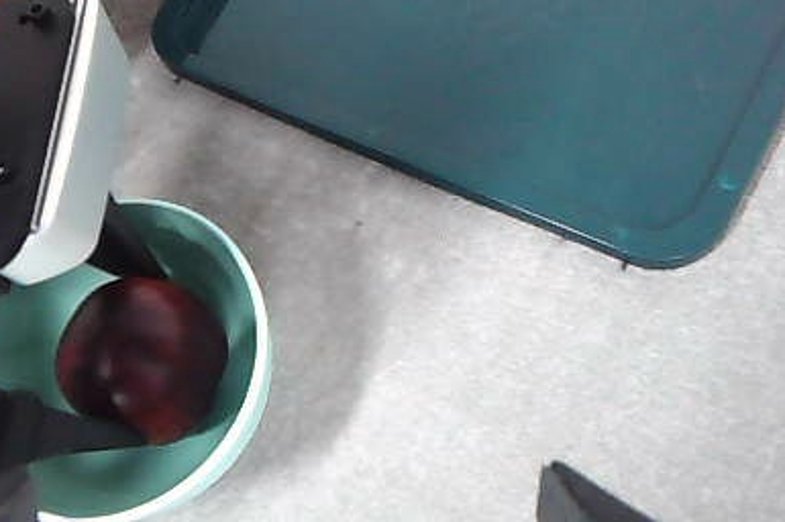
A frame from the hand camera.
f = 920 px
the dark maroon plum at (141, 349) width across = 5.6 centimeters
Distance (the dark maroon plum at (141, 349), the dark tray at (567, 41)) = 21.6 centimeters
